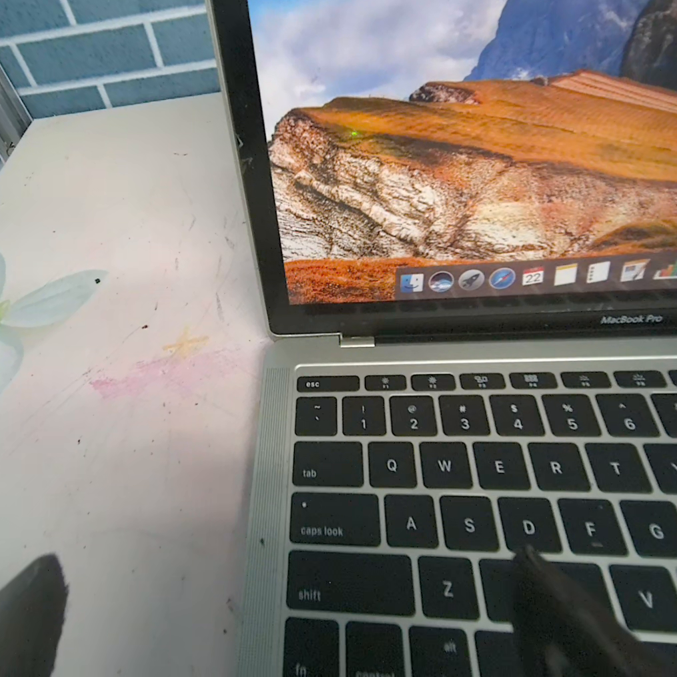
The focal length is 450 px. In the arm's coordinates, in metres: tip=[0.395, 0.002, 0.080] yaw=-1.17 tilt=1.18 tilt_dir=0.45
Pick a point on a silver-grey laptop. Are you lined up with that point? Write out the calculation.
Silver-grey laptop: at (585, 97)
Going straight down, the gripper lands at: (308, 610)
Offset right in the picture ≈ 0.094 m
Offset up in the picture ≈ 0.104 m
Picture right, in the arm's axes = (cos(yaw), sin(yaw)) = (cos(-1.17), sin(-1.17)) = (0.390, -0.921)
Picture up, in the arm's axes = (-sin(yaw), cos(yaw)) = (0.921, 0.390)
Move = offset right * picture right + offset up * picture up = 0.094 * (0.390, -0.921) + 0.104 * (0.921, 0.390) = (0.132, -0.046) m
Target = tip + move = (0.395, 0.002) + (0.132, -0.046) = (0.527, -0.044) m
Distance to move = sqrt(0.132^2 + (-0.046)^2) = 0.140 m
Lined up (within 0.02 m)? 0.140 >= 0.02, so no
